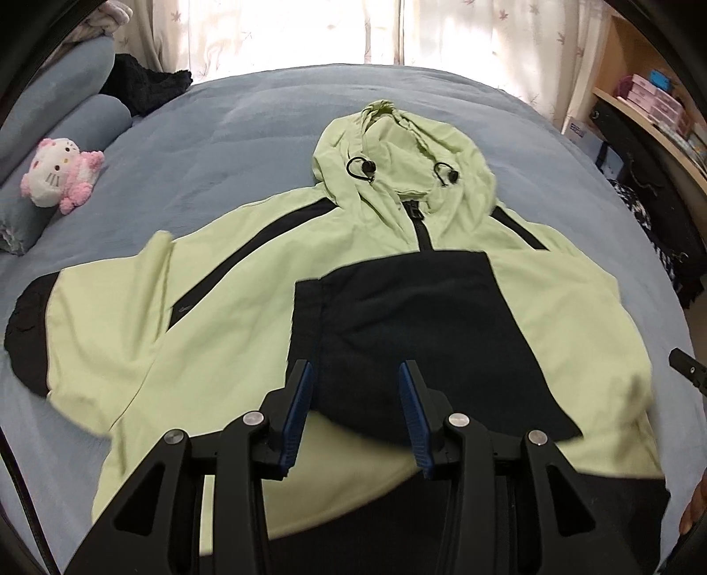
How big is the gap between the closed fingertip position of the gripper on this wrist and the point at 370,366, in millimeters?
60

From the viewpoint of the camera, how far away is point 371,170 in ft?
0.957

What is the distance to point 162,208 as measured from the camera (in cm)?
30.1

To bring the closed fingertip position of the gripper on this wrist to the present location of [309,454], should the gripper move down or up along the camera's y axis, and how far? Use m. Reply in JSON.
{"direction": "down", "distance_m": 0.064}

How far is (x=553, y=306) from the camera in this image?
22.8 cm

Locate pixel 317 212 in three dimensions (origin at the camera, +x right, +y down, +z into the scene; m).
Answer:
(-0.037, -0.090, 0.271)

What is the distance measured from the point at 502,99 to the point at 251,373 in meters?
1.027

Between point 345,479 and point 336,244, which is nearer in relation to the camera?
point 345,479

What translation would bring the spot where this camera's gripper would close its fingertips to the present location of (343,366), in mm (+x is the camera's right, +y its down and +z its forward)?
(-6, 12, 57)

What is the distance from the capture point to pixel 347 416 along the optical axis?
0.167m

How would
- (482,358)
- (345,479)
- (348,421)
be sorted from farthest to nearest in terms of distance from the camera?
(482,358), (348,421), (345,479)

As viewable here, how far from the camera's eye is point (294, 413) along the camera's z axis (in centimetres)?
8.1

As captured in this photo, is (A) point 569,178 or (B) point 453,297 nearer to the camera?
(B) point 453,297

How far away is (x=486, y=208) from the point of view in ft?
0.918

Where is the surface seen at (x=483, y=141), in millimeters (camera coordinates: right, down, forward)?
(250, -302, 414)

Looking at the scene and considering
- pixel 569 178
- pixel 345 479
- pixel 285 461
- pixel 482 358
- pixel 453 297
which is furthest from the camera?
pixel 569 178

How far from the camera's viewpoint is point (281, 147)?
36.7 centimetres

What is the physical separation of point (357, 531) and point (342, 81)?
885 mm

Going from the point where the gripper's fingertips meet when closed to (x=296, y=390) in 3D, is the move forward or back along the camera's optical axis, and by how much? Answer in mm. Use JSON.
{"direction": "back", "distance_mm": 38}

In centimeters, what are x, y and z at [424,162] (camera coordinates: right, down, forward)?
(9.6, -18.1, 32.0)

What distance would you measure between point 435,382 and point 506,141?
0.532m

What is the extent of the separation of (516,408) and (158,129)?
0.861m

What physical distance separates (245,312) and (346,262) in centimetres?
9.9

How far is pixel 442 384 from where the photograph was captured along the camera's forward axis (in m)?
0.181

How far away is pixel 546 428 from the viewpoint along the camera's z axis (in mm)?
160

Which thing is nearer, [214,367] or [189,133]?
[214,367]

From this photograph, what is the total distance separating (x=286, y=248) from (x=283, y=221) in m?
0.042
